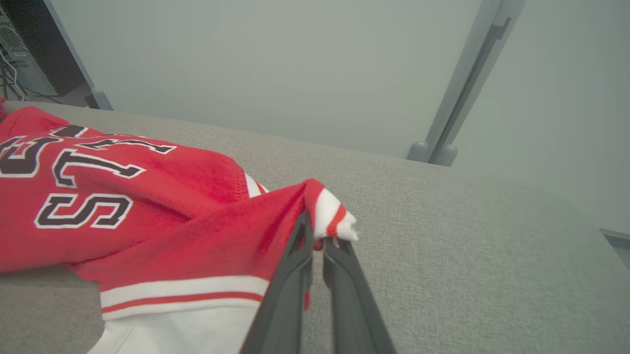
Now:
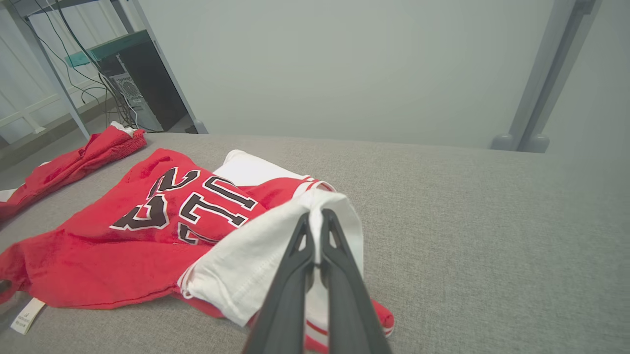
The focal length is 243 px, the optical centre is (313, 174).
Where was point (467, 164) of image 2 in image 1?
[379, 177]
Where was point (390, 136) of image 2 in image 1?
[319, 132]
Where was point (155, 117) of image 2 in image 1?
[46, 78]
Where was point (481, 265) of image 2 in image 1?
[375, 292]
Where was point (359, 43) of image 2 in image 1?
[292, 29]
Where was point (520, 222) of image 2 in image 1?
[417, 243]
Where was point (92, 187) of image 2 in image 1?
out of view
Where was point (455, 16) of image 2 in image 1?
[388, 20]
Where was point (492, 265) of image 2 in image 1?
[385, 292]
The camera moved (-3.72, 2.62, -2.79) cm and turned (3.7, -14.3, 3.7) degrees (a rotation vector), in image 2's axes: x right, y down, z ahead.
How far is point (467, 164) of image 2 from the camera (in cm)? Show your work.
Same point in image 1: (379, 177)
Lens distortion: small
Corrected for the turn = (379, 177) rotated by (-3.7, 14.3, -3.7) degrees = (451, 187)
Parallax in y = 187 - 164 = 23 px
Pixels from centre = 187 - 174 = 13 px
Depth = (focal length · move down - pixels from centre · move ahead) / parallax = (243 · 2.62 - 13 · (-2.79)) / 23 = (636.66 - (-36.27)) / 23 = 672.93 / 23 = 29.3 cm
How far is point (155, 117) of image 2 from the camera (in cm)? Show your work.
Same point in image 1: (46, 78)
Lens distortion: too large to triangulate
Depth by eye ≈ 105.9 cm
